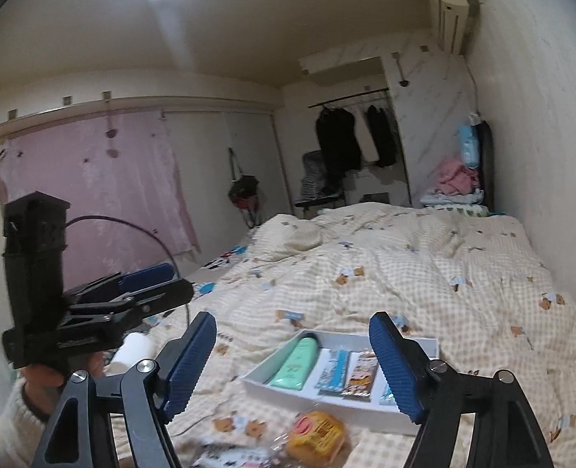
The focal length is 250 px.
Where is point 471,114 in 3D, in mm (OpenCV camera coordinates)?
(1223, -834, 1229)

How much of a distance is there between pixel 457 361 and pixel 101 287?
0.494m

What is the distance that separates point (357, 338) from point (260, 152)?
2655 mm

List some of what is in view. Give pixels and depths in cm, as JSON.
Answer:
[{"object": "white shallow box", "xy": [333, 404], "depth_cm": 24.8}, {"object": "green tube", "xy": [296, 363], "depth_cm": 39.3}, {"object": "wrapped bun", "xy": [317, 437], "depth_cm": 19.0}]

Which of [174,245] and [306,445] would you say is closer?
[306,445]

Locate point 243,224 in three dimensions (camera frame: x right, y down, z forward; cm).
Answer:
(-44.6, -9.7, 253.1)

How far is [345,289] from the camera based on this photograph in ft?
1.999

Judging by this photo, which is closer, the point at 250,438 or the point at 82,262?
the point at 250,438

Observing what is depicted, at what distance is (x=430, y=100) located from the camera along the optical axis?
163.9cm

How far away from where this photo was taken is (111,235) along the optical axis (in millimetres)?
1394

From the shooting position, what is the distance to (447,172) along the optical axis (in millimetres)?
1348

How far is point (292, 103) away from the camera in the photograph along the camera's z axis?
109.94 inches

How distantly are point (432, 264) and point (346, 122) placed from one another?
7.013 ft

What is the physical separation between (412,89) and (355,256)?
184.5 centimetres

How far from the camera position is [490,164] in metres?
1.163

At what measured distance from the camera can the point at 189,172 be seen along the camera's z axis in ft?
6.543

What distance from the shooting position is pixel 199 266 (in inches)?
79.63

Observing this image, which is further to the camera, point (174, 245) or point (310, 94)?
point (310, 94)
